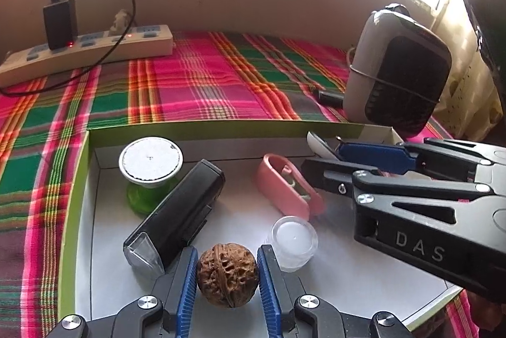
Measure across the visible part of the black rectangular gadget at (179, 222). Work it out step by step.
Real size ~ 2.4 cm
Endpoints: (158, 204), (195, 235)
Size in the image = sqrt((195 - 158)**2 + (235 - 204)**2) = 48 px
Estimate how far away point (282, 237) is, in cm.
12.7
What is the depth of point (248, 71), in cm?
29.3
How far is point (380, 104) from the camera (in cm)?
21.1
